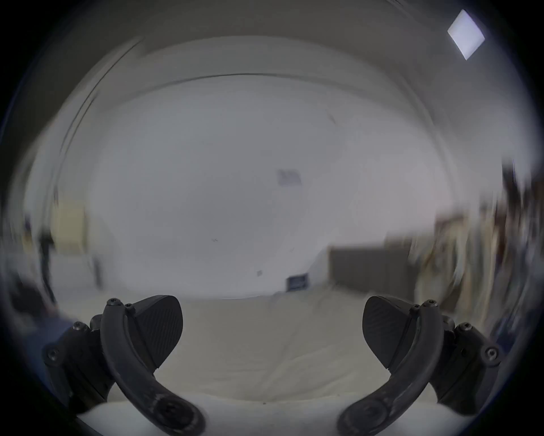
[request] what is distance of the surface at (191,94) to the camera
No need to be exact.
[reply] 1.4 metres
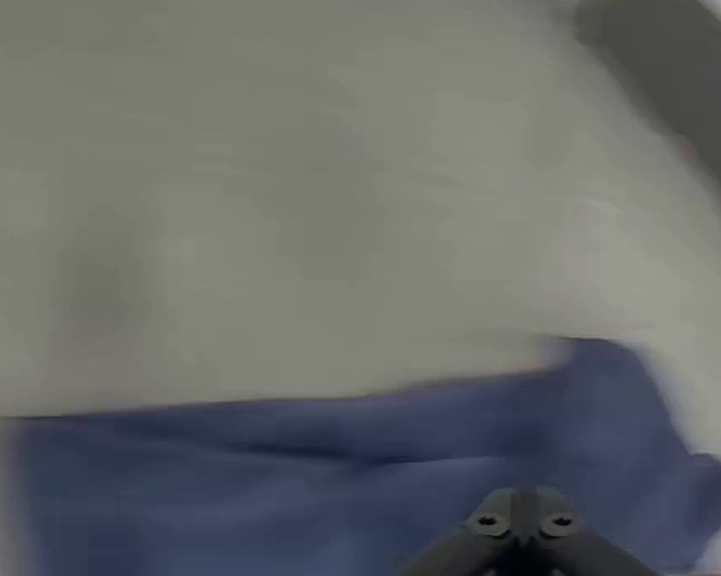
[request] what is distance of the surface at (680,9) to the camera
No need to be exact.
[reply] 0.8 metres
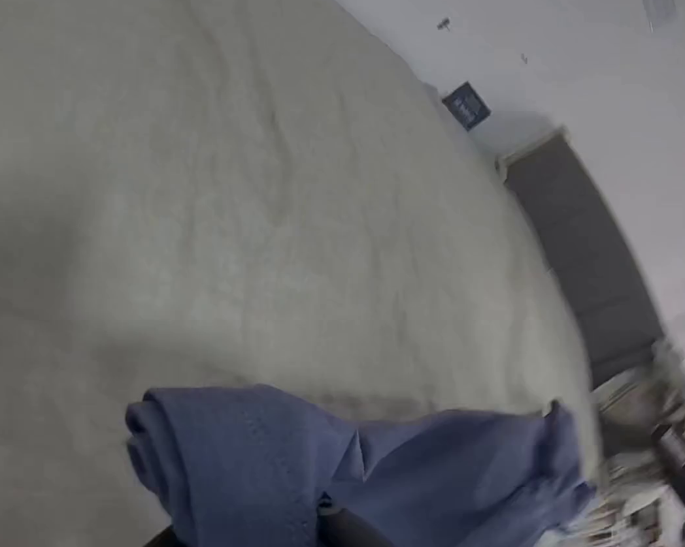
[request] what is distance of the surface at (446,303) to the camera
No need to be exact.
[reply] 0.4 metres
